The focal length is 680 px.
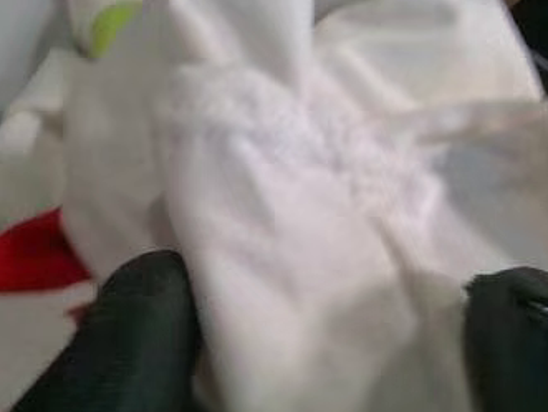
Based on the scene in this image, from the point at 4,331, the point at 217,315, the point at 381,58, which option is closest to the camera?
the point at 217,315

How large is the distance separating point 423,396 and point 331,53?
4.11 inches

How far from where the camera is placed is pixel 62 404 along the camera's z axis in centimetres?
6.3

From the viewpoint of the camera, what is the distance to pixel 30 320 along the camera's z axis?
120mm

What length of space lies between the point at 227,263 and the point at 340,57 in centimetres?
9.4

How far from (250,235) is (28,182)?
0.368ft

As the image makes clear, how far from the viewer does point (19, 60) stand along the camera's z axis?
0.254 metres

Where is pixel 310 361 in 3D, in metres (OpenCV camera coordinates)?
(0.005, 0.021, 0.091)

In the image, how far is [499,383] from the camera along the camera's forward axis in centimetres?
8.2

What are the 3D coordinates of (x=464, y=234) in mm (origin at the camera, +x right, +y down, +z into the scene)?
(36, 5, 130)

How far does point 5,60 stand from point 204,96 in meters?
0.167

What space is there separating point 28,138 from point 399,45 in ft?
0.351

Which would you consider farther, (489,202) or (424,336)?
(489,202)

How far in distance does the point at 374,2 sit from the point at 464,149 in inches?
2.63

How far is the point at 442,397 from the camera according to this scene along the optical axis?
0.093 metres

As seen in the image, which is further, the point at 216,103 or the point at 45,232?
the point at 45,232

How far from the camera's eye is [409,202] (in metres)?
0.130

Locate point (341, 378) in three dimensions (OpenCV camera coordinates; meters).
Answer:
(0.009, 0.023, 0.091)

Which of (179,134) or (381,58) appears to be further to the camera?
(381,58)

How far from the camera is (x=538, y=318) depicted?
0.256 feet

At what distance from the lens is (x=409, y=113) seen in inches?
5.79

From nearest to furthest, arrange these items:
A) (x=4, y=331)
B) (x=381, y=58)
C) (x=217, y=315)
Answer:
(x=217, y=315), (x=4, y=331), (x=381, y=58)

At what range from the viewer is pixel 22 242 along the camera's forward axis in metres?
0.144
